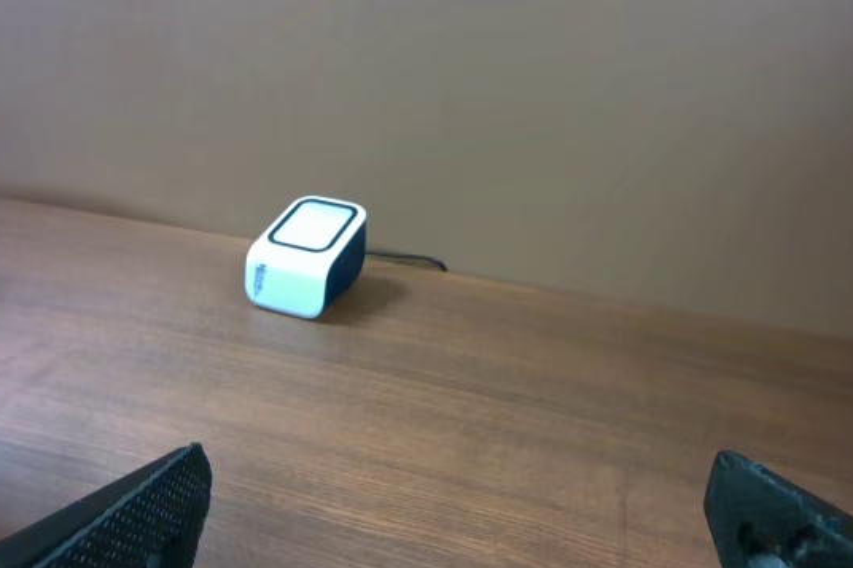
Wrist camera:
[INFO] the white barcode scanner sideways correction (inches; count left as positive): 5.9
[INFO] distance camera to the white barcode scanner (inches): 19.5
